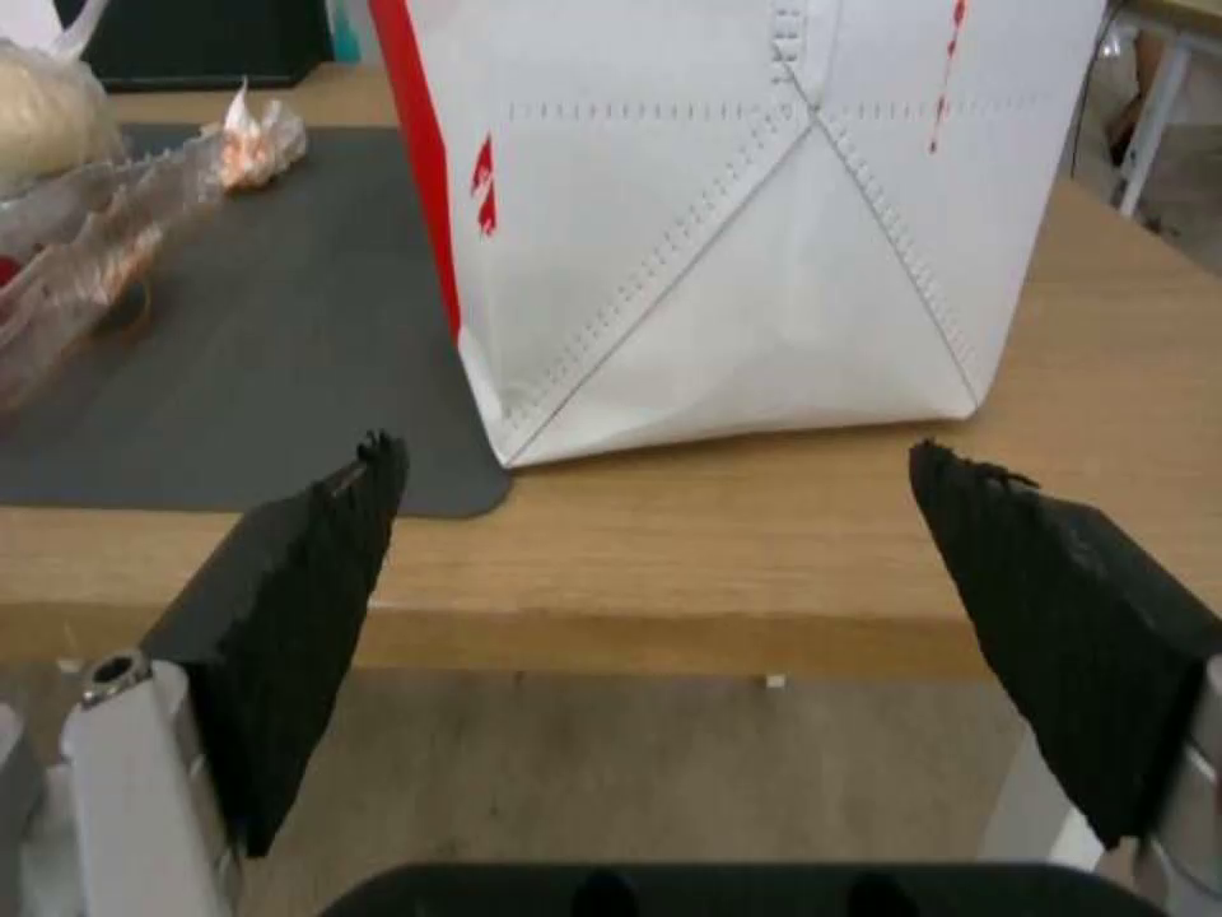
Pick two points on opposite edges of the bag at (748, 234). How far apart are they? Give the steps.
Physical span ≈ 22.7 cm
Endpoints: (432, 234), (1036, 234)
Apparent span = 1036 - 432 = 604 px
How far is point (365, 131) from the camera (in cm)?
53.5
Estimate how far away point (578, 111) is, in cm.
19.0
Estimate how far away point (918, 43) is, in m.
0.189
